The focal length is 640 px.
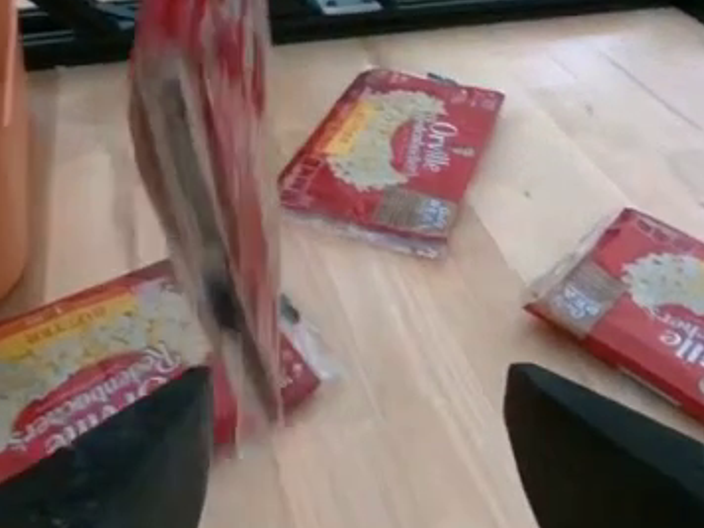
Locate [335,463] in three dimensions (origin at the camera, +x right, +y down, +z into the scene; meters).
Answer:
(-0.007, 0.077, 0.246)

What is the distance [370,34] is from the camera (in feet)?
1.734

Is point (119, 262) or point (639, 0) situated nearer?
point (119, 262)

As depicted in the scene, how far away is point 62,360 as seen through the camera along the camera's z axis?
25.4 cm

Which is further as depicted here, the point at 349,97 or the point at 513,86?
the point at 513,86

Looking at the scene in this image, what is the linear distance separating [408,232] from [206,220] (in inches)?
9.05

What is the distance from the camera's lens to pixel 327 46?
1.678ft

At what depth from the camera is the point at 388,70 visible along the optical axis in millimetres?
488

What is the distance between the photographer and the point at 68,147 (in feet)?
1.290

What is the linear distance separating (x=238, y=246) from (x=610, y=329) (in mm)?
215

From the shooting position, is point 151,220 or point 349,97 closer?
point 151,220

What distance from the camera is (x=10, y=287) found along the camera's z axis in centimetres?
29.0

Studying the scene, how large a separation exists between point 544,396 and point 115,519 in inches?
2.38

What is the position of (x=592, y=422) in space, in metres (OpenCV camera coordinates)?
(0.030, 0.020, 0.083)

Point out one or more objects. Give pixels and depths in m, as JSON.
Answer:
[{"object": "hanging bag", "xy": [214, 157], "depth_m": 0.111}]

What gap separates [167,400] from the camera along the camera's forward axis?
0.086 m

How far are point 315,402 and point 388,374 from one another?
35mm

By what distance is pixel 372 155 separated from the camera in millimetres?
379
